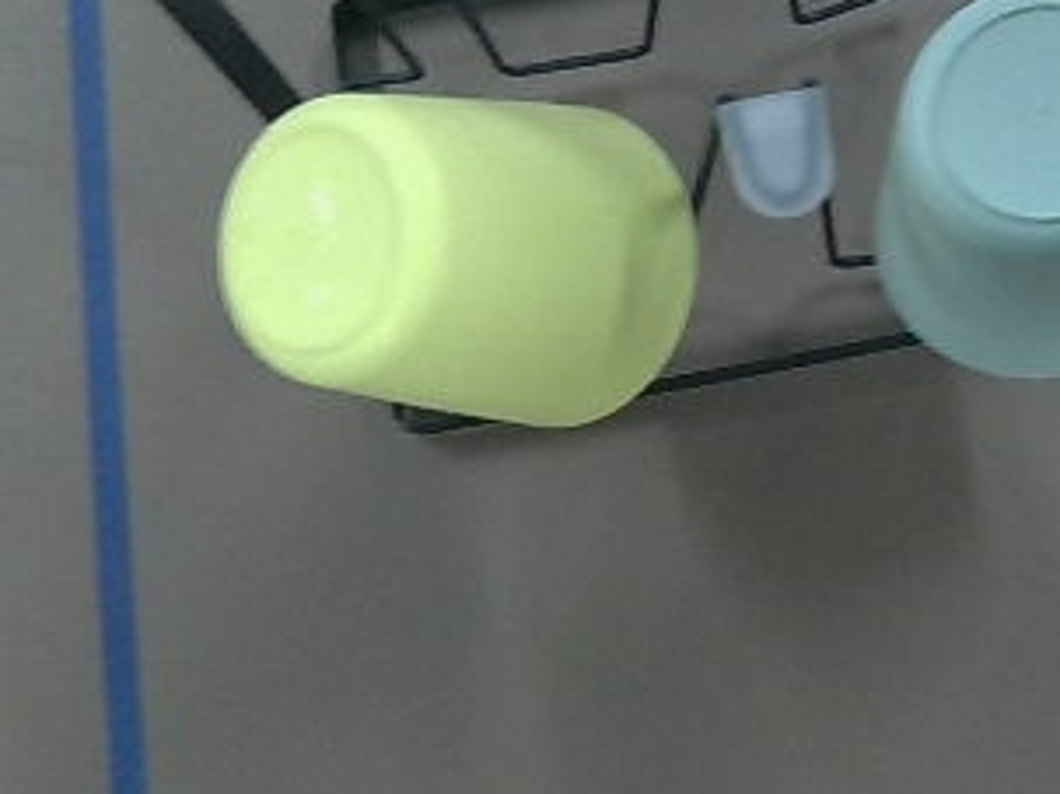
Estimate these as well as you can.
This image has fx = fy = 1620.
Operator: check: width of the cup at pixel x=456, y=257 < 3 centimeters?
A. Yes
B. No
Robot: B. No
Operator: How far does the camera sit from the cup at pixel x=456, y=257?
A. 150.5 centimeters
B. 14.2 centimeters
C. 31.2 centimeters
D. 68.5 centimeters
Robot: C. 31.2 centimeters
